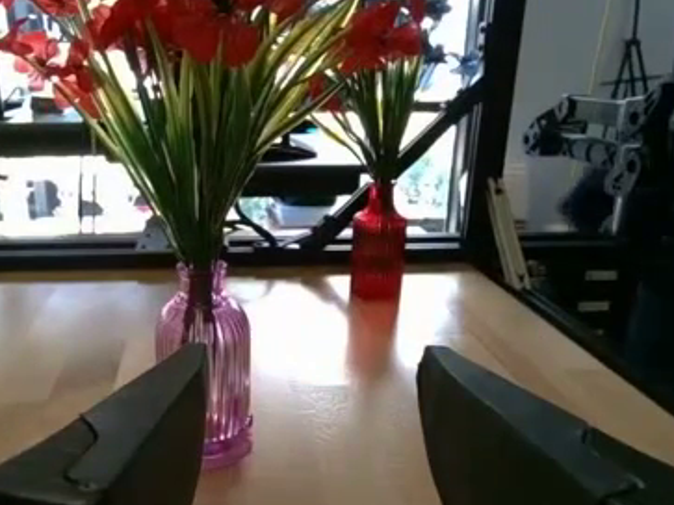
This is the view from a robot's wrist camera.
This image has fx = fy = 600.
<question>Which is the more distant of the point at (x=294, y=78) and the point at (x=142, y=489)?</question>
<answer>The point at (x=294, y=78)</answer>
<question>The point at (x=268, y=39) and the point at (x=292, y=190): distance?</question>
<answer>28.1 inches</answer>
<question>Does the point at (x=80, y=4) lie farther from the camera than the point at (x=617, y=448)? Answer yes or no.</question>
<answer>Yes</answer>
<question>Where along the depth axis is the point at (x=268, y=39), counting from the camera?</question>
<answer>10.9 inches</answer>
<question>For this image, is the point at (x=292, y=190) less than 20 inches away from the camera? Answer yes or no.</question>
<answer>No</answer>
